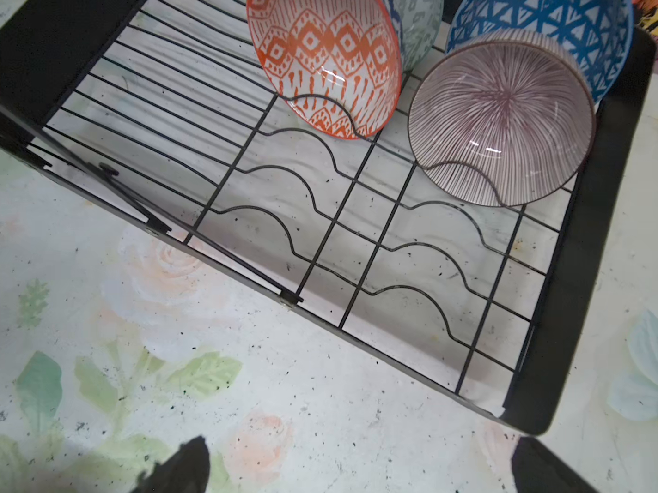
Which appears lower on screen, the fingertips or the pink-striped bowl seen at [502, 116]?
the fingertips
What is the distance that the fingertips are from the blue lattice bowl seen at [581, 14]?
0.307 m
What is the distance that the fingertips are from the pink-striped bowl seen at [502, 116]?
0.243 m
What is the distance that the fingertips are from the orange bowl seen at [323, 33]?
0.276 m
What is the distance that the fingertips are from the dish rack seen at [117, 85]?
0.337 m
